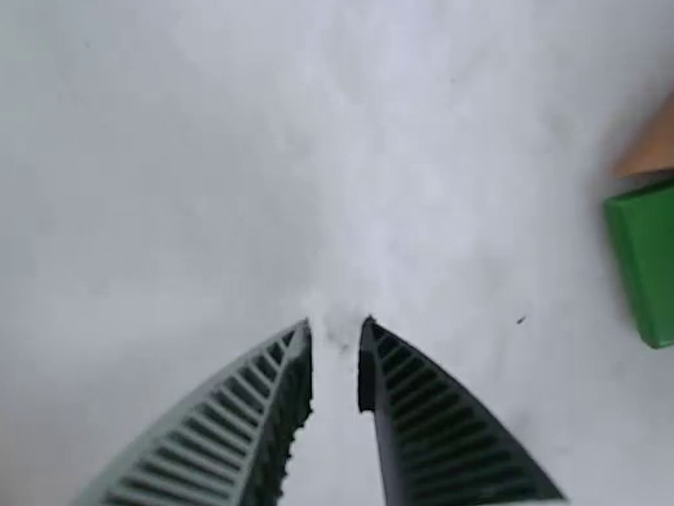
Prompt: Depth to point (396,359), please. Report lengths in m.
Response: ~0.108 meters

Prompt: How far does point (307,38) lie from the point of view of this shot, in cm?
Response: ~12.9 centimeters

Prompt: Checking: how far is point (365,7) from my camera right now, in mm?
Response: ~126 millimeters

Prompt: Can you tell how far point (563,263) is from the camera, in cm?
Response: ~13.3 centimeters

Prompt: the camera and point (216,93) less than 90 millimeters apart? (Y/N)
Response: N

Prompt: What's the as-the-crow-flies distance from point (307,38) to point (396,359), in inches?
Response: ~2.9 inches

